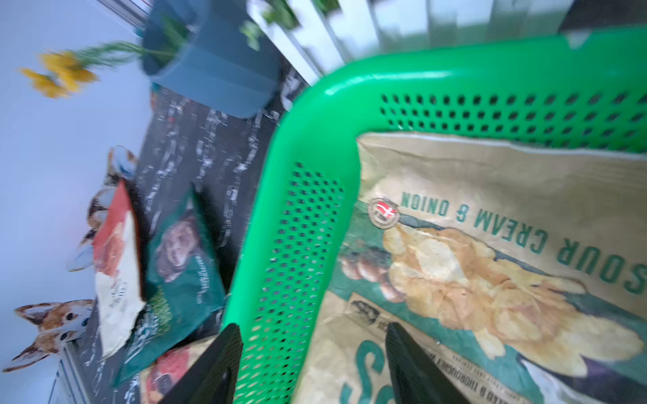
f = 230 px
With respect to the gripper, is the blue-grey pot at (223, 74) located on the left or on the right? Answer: left
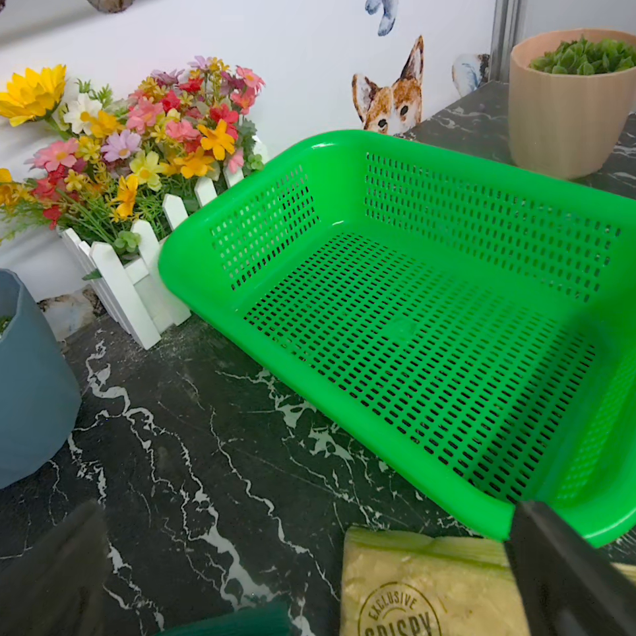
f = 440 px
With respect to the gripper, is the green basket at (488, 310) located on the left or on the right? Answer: right
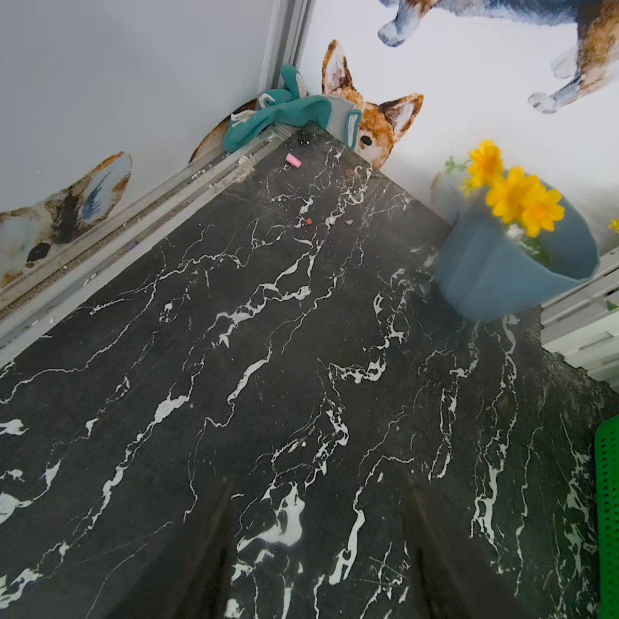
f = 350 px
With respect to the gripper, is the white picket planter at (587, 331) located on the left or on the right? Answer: right
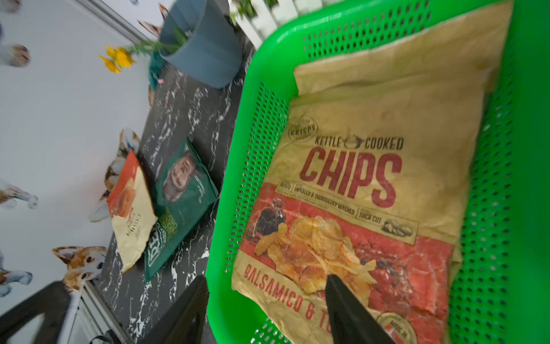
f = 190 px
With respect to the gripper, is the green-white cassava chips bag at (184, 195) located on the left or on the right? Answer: left
